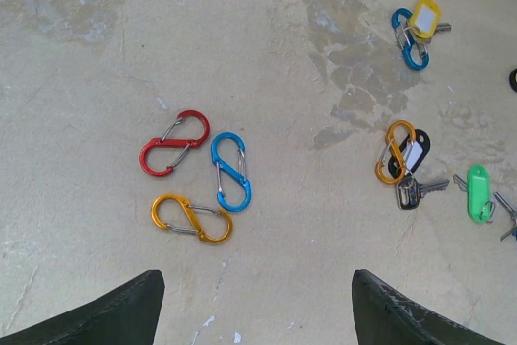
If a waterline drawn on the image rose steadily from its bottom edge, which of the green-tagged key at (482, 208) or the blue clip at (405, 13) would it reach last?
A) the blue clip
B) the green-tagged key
A)
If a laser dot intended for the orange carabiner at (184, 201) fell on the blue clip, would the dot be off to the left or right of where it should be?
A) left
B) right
B)
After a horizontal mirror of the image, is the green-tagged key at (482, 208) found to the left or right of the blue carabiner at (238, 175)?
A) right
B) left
B)
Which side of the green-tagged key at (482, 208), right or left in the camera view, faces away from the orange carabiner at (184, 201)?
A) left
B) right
B)
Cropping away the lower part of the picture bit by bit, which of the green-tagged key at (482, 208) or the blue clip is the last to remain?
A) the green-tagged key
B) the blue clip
B)
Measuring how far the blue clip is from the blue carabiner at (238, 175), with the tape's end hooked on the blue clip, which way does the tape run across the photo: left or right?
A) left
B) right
A)
